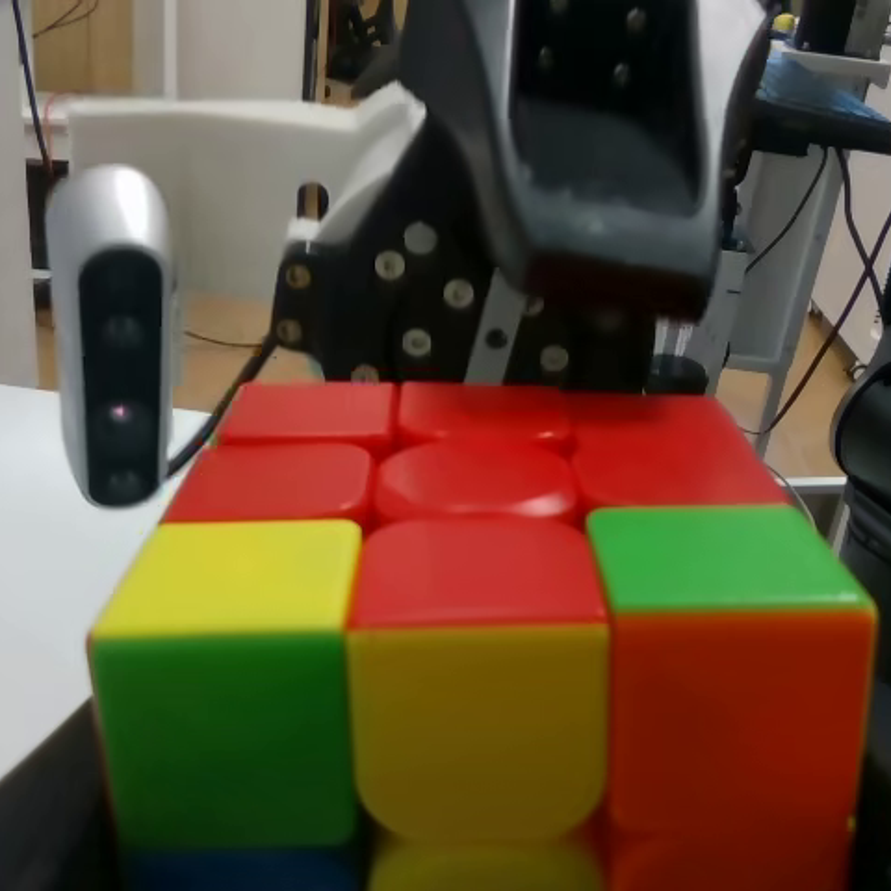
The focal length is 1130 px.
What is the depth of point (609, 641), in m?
0.078
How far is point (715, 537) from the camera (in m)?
0.087
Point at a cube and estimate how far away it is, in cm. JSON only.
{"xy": [214, 641], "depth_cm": 7.7}
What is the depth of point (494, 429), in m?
0.112
